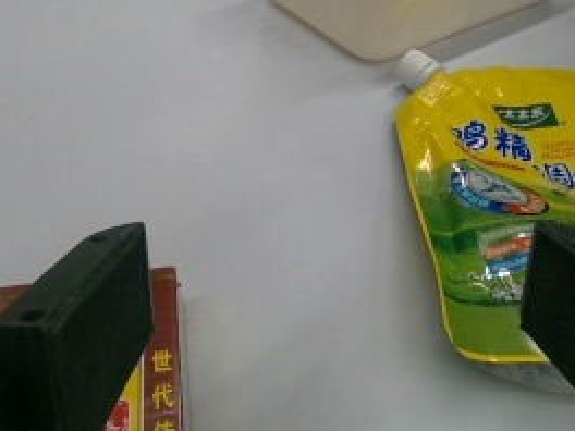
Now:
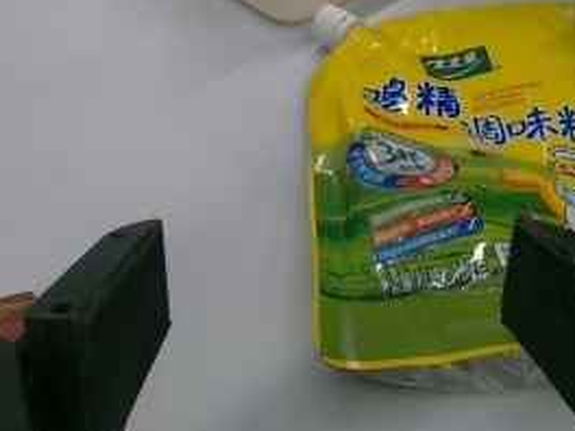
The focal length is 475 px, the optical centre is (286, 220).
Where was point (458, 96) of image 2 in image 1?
[528, 144]
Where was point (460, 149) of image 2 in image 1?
[541, 188]
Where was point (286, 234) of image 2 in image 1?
[384, 245]
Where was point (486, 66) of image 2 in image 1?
[552, 121]
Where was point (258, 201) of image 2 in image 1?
[355, 213]
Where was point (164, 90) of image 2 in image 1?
[258, 105]
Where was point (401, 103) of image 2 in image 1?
[482, 143]
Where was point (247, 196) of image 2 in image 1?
[345, 208]
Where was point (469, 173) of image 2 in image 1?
[557, 208]
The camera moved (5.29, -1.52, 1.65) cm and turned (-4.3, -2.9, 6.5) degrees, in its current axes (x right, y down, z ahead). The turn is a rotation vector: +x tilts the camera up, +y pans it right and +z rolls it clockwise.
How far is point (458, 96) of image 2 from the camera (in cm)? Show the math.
Same point in image 1: (528, 144)
Lens distortion: small
With the camera's turn undone = (528, 144) rotated by (4.3, 2.9, -6.5) degrees = (551, 75)
Shift in x = 551 - 458 = 93 px
Pixels from centre = 551 - 286 = 265 px
Depth = (focal length * move right - pixels from centre * move ahead) / shift = (475 * 5.29 - 265 * 1.65) / 93 = (2512.75 - 437.25) / 93 = 2075.5 / 93 = 22.3 cm
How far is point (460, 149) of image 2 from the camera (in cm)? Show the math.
Same point in image 1: (541, 188)
Lens distortion: small
With the camera's turn undone = (541, 188) rotated by (4.3, 2.9, -6.5) degrees = (568, 119)
Shift in x = 568 - 460 = 108 px
Pixels from centre = 568 - 286 = 282 px
Depth = (focal length * move right - pixels from centre * move ahead) / shift = (475 * 5.29 - 282 * 1.65) / 108 = (2512.75 - 465.3) / 108 = 2047.45 / 108 = 19.0 cm
